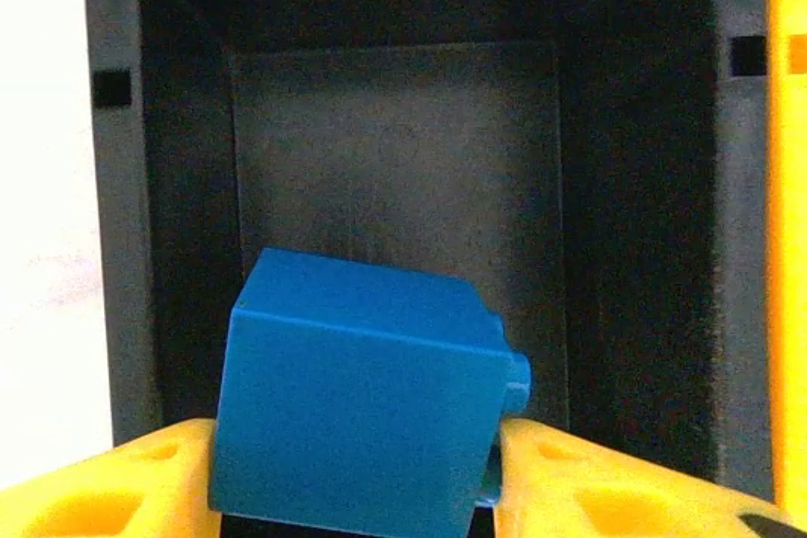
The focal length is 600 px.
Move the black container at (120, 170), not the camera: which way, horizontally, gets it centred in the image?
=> right
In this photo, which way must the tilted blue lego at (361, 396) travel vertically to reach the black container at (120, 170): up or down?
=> up
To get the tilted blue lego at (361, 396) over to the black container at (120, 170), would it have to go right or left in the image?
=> left
